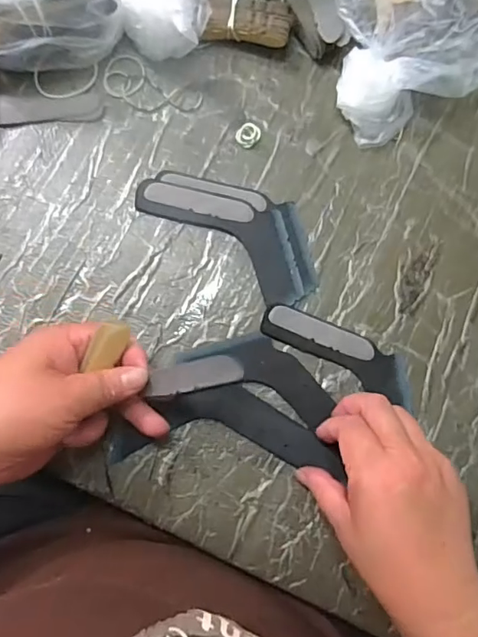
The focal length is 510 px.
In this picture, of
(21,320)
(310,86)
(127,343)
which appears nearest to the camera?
(127,343)

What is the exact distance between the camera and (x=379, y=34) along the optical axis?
0.38m

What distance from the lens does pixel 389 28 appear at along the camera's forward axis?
0.38 meters

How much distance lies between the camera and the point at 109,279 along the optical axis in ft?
1.25

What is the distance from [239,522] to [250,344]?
0.12 metres

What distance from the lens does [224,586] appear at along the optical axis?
1.191 feet

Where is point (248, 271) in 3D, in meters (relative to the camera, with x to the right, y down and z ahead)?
(0.007, -0.036, 0.388)

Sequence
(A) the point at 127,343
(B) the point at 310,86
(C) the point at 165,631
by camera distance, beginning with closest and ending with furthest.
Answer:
(C) the point at 165,631, (A) the point at 127,343, (B) the point at 310,86

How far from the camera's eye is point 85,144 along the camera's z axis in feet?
1.28

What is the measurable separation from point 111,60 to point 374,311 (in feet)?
0.94

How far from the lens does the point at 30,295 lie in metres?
0.37

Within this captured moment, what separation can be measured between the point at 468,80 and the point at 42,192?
0.34m

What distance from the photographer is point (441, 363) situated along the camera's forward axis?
392 millimetres

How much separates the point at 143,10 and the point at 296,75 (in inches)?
5.17

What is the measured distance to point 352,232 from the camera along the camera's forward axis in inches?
15.80

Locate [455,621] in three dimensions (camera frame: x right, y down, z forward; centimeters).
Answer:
(11.8, 16.4, 28.7)

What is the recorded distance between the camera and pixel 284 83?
412 millimetres

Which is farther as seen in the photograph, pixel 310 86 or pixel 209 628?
pixel 310 86

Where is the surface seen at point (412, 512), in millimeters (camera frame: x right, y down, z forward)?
(97, 108, 294)

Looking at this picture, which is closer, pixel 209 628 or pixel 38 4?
pixel 209 628

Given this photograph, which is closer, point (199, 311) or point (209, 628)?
point (209, 628)

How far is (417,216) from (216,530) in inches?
11.04

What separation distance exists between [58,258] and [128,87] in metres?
0.15
